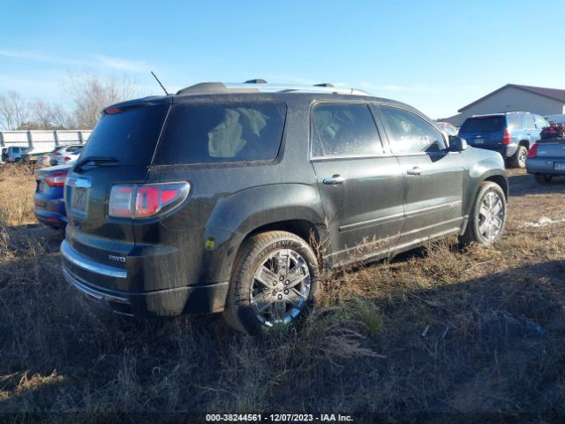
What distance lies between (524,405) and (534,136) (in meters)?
14.8

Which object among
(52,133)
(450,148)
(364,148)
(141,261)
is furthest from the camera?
(52,133)

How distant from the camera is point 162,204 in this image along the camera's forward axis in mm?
2711

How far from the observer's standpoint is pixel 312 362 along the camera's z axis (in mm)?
2898

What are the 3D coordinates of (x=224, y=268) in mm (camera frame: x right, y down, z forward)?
(-396, 384, 2930)

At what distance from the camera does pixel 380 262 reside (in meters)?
4.75

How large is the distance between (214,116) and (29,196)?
28.9ft

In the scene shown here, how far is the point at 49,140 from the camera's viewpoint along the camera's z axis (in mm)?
39469

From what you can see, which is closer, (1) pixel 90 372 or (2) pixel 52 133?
(1) pixel 90 372

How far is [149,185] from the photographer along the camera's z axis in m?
2.70

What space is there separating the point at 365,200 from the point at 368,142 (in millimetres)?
587

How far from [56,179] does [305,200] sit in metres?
4.07

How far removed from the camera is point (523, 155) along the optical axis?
14.3 m

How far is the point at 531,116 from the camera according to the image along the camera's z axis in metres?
15.1

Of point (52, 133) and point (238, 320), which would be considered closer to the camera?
point (238, 320)

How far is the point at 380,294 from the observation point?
391 cm

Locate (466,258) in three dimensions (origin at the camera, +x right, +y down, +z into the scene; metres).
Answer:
(2.05, 0.52, 4.76)

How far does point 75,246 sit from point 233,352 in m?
1.45

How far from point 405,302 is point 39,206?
4.98 m

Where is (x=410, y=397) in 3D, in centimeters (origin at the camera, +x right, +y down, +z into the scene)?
(78, 112, 260)

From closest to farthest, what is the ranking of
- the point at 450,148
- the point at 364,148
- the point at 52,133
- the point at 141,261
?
the point at 141,261, the point at 364,148, the point at 450,148, the point at 52,133

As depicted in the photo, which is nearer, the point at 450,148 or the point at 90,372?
the point at 90,372

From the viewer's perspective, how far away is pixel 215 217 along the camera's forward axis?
2863 millimetres
